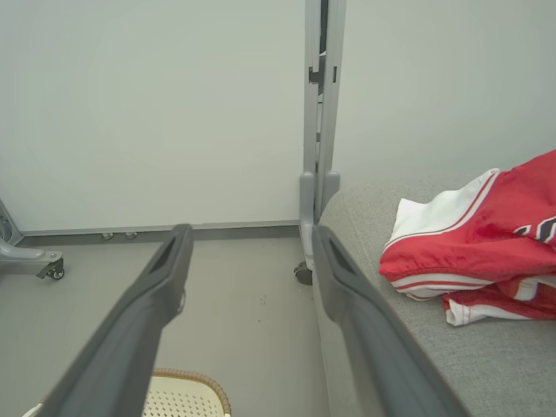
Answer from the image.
Do you think point (370,377) or point (500,183) is closer to the camera?
Point (370,377).
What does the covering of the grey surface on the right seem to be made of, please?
It seems to be made of woven fabric.
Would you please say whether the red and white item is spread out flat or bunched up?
It is bunched up in a loose heap.
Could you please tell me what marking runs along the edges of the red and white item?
Red and white stripes
